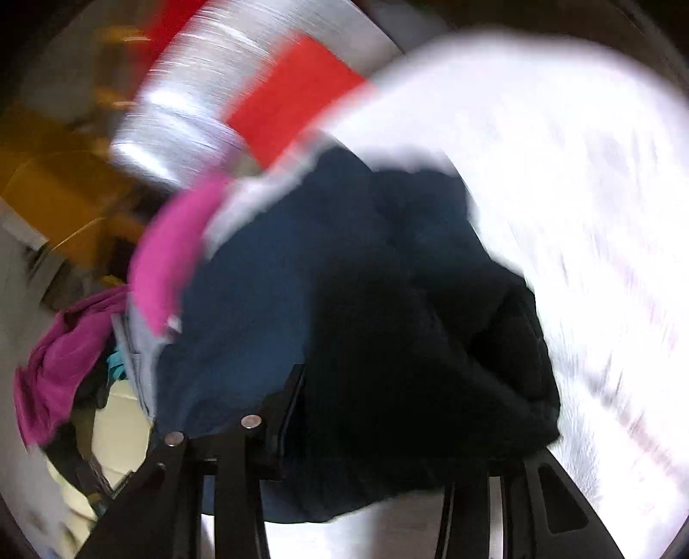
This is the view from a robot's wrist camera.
Operator: Say the depth of the spot at pixel [274, 128].
Robot: 23.9 inches.
Operator: In terms of distance from the camera, by what margin does the spot at pixel [364, 119] exceed the spot at pixel [429, 102]?
Robot: 4.4 inches.
Operator: From the camera's point of view, which is nearer: the spot at pixel [166, 332] or the spot at pixel [288, 134]?
Robot: The spot at pixel [166, 332].
Operator: Camera-to-spot at pixel [203, 104] range?
Robot: 24.0 inches.
Operator: How far would I have to move to get from the spot at pixel [203, 104] to the spot at pixel [288, 134] in a straight line?
Robot: 16.0 inches.
Operator: In this photo, does the spot at pixel [339, 90] lie less than 45 inches from the point the shot was taken from?
Robot: Yes.
Operator: How much is the distance from the spot at pixel [429, 102] to the spot at pixel [339, 90]?
Robot: 16.8 inches.
Operator: How far would I have to move to get from the spot at pixel [274, 128] to the spot at pixel [364, 119] in a straight line?
Robot: 15.7 inches.
